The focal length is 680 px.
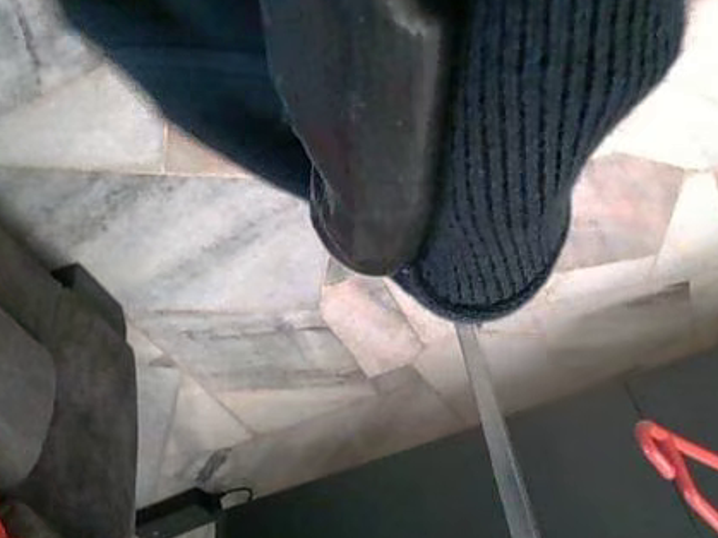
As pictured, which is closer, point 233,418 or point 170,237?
point 170,237

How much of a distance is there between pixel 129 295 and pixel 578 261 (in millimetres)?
649

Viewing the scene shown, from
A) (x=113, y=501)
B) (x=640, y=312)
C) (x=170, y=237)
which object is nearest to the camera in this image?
(x=113, y=501)

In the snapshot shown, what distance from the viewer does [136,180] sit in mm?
837

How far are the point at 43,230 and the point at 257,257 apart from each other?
260 mm

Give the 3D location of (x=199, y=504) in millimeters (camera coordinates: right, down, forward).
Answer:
(-291, 431, 1263)

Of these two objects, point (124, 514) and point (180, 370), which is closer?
point (124, 514)

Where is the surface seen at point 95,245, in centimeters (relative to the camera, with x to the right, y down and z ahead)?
(-33.1, -2.9, 89.0)

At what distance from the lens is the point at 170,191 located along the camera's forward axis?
2.796 feet

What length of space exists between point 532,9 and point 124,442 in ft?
2.609

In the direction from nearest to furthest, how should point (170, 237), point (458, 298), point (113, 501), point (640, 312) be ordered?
point (458, 298) → point (113, 501) → point (170, 237) → point (640, 312)

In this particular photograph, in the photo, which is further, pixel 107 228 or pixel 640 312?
pixel 640 312

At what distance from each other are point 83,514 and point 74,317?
24.3cm

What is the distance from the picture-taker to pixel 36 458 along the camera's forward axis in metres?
0.602

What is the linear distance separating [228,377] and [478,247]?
1048 millimetres

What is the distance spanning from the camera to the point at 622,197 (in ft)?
3.143

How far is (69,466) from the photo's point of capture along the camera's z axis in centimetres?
65.8

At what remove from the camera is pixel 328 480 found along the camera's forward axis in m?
0.994

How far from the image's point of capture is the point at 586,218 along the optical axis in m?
0.973

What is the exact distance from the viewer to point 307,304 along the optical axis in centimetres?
100.8

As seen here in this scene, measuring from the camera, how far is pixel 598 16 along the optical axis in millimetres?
74

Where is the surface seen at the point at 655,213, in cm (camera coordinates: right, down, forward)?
(43.6, -8.2, 98.4)

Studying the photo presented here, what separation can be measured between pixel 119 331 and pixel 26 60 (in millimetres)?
346
